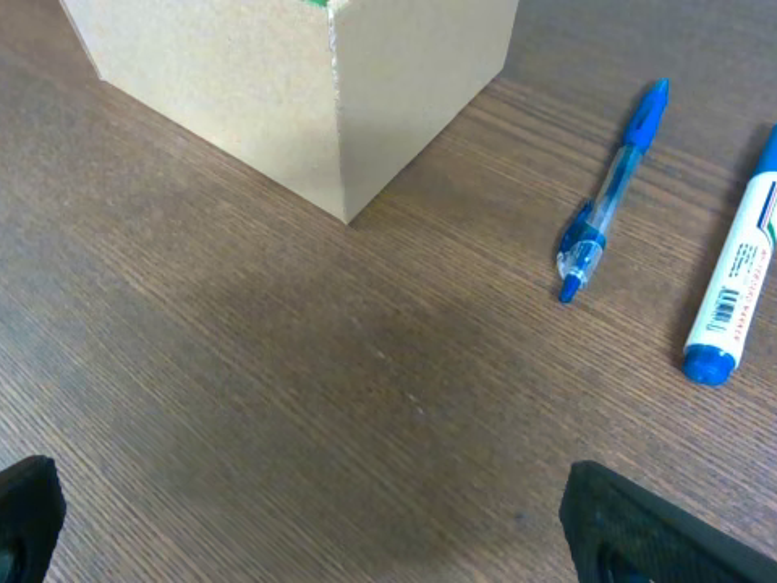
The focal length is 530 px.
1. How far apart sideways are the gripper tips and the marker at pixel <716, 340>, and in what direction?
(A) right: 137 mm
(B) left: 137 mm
A
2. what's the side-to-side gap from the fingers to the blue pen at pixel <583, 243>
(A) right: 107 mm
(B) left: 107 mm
A
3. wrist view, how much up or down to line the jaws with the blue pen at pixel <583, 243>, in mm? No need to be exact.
Up: 1 mm
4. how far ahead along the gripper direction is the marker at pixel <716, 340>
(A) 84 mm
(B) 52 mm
A
